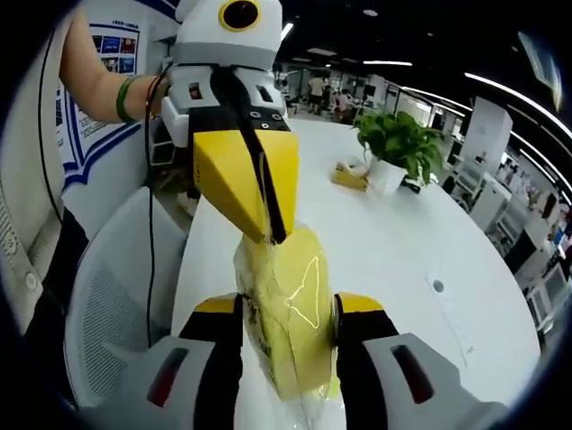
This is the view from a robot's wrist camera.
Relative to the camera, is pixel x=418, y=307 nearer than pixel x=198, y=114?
No

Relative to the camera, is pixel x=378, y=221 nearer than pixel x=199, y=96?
No

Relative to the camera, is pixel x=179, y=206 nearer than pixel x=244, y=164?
No

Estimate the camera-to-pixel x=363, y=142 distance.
74.2cm

